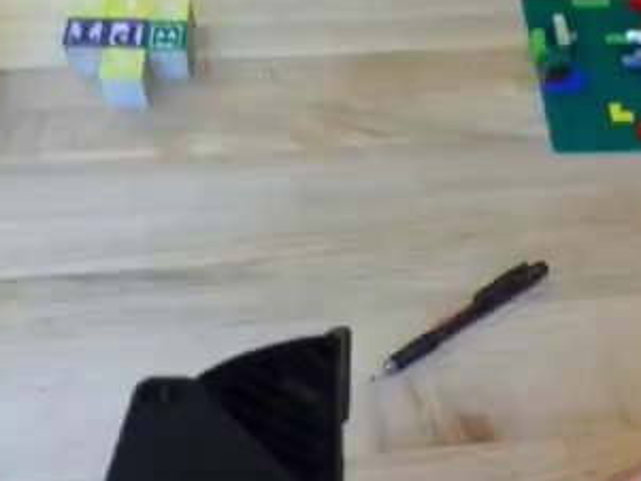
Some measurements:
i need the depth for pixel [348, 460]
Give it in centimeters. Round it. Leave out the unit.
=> 45
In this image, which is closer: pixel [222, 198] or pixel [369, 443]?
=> pixel [369, 443]
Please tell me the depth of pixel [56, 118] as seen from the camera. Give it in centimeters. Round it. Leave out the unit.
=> 58
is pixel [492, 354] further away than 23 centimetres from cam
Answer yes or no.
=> Yes
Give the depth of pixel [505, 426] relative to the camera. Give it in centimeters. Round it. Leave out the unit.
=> 46
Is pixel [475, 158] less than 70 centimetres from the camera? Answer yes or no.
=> Yes
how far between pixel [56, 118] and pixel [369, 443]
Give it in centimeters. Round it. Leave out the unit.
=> 33
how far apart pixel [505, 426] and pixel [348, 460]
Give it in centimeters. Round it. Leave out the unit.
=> 10
